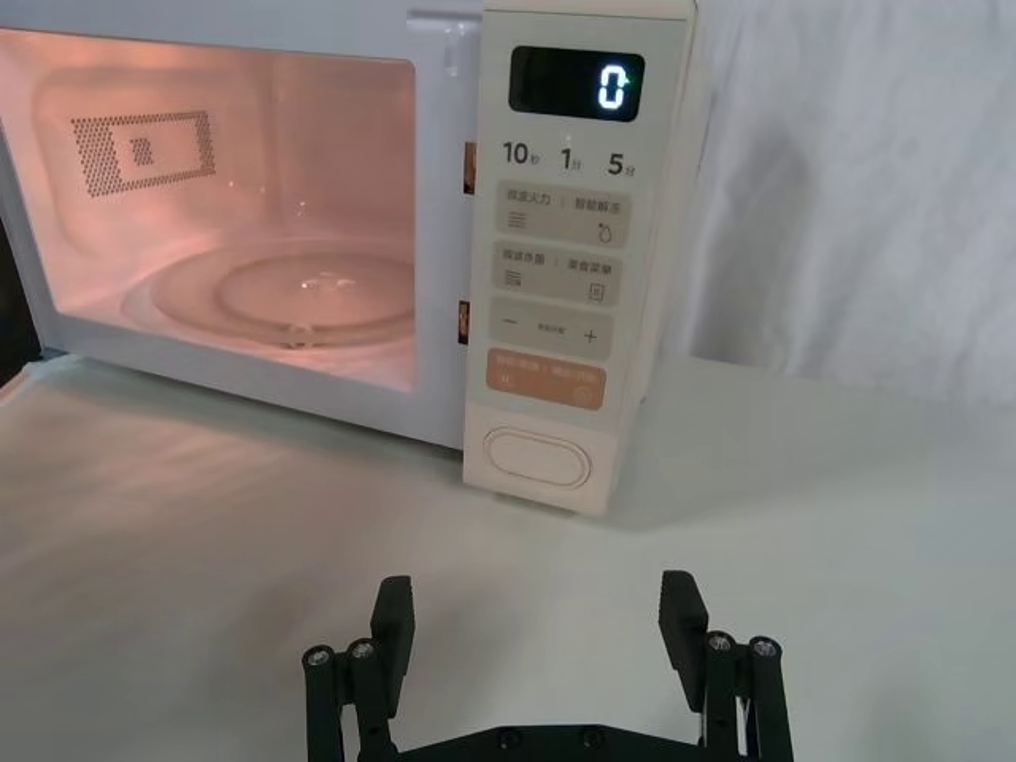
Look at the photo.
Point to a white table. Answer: (238, 523)
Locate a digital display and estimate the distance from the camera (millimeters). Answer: (577, 81), 240mm
